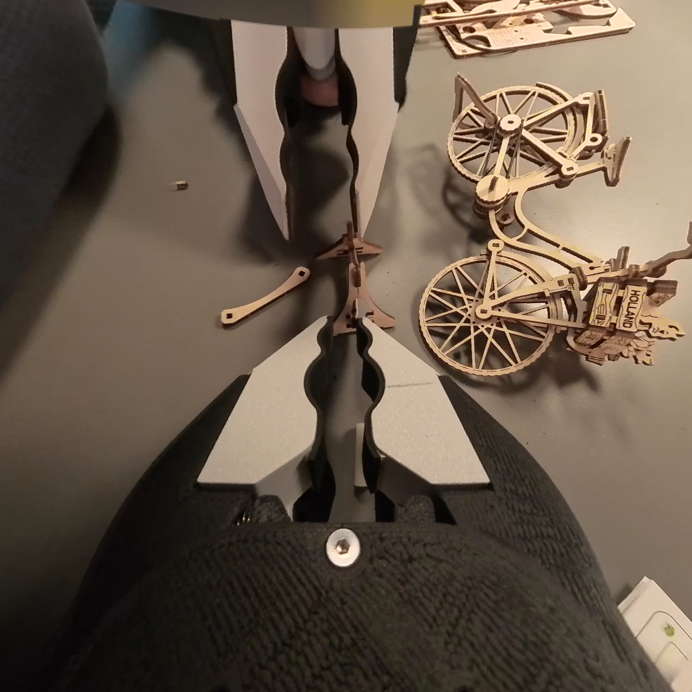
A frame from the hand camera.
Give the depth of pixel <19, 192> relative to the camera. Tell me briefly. It's about 148 mm away.
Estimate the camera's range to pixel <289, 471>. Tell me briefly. Roughly 68 mm from the viewpoint.
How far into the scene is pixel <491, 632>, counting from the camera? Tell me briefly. Around 41 mm.
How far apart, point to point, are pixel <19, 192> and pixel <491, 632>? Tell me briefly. ~247 mm
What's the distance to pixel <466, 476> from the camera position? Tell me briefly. I'd say 65 mm.
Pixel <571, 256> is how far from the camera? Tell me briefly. Somewhere near 179 mm.
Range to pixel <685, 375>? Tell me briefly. It's 153 mm away.
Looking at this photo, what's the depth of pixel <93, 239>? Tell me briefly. 180 mm from the camera.
